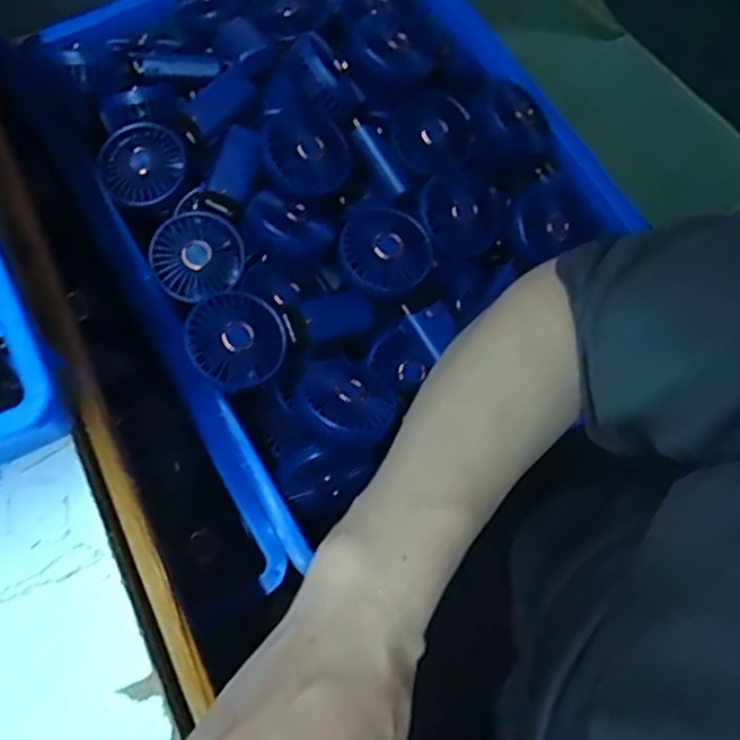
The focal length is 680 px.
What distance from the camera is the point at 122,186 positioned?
0.69 meters

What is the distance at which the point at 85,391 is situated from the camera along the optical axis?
45.0 centimetres

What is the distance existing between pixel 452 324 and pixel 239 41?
0.39 m

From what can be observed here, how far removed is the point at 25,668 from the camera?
0.38 m

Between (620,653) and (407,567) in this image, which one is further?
(620,653)

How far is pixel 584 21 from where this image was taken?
0.82m

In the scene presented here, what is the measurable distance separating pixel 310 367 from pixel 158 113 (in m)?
0.35

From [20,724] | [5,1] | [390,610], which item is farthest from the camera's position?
[5,1]

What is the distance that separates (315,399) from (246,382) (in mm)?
65

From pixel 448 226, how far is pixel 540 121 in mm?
181

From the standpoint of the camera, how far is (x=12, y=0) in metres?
1.11

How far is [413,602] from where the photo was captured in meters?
0.28

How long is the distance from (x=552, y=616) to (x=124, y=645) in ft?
0.85

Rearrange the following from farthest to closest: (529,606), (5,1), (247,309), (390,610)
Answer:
1. (5,1)
2. (247,309)
3. (529,606)
4. (390,610)

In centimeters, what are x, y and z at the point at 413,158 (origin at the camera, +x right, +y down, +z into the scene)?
(4.5, -21.9, 70.4)

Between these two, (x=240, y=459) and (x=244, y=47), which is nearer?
(x=240, y=459)

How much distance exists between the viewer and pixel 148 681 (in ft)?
1.24

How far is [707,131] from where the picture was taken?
793 millimetres

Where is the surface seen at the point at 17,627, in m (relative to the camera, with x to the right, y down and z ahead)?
(-0.200, 0.146, 0.386)

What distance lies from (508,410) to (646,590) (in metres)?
0.11

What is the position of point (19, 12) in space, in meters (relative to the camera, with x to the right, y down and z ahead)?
(-0.577, -0.588, 1.125)

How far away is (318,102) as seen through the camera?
25.95 inches
